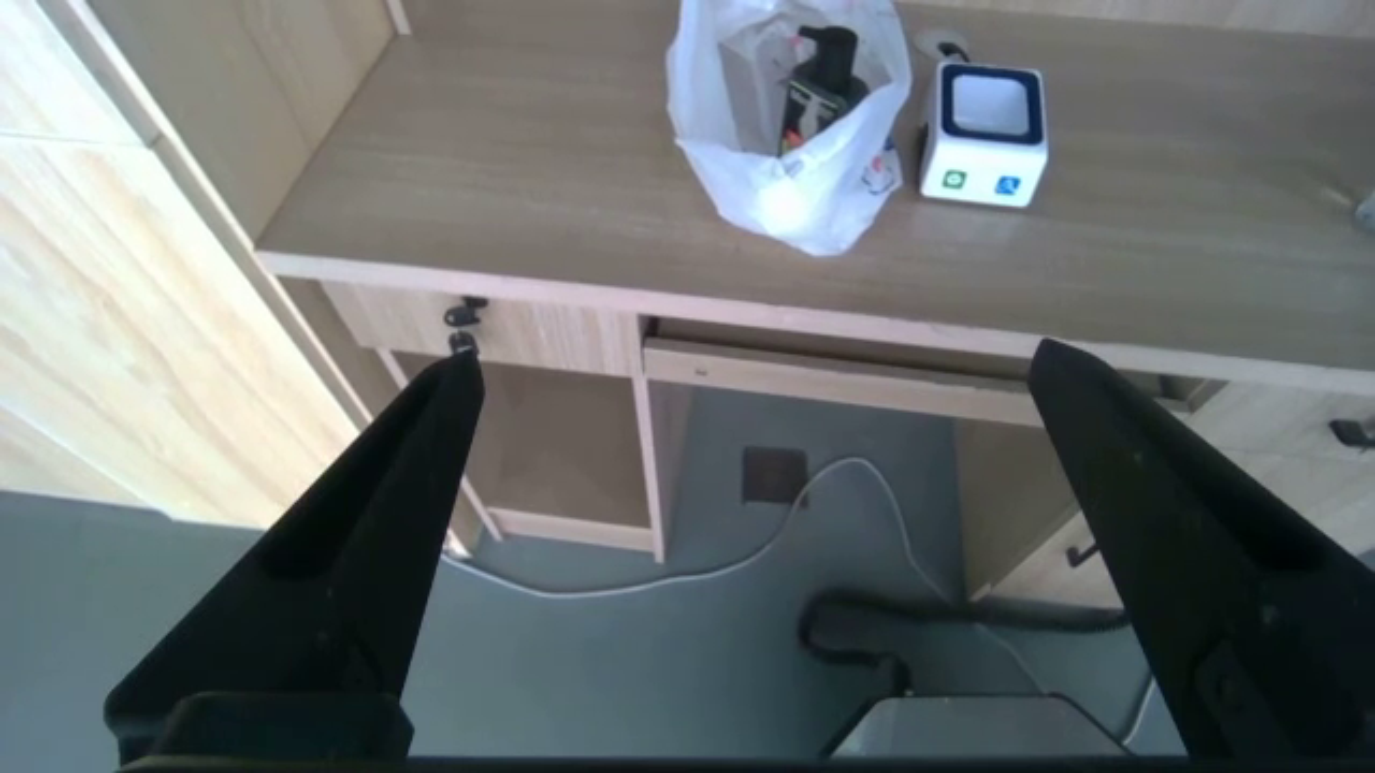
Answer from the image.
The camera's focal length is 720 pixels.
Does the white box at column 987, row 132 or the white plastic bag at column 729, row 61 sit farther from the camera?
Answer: the white plastic bag
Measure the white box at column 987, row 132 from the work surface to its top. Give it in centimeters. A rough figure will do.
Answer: approximately 6 centimetres
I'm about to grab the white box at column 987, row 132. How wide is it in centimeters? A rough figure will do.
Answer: approximately 9 centimetres
